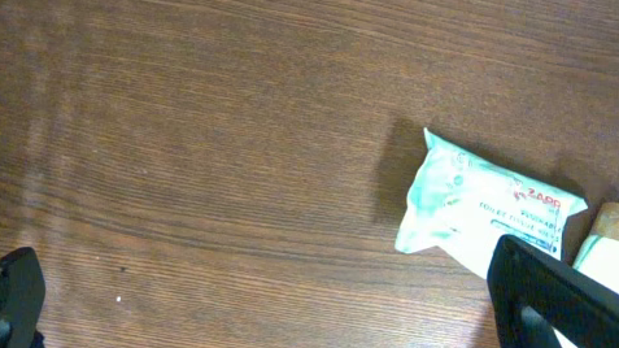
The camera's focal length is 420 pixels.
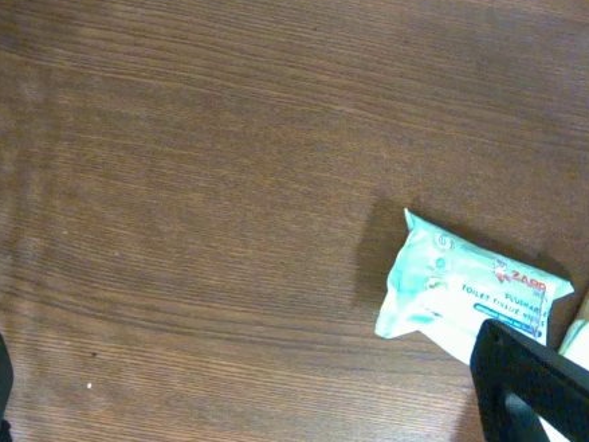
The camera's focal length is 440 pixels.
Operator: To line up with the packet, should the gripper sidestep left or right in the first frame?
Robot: Right
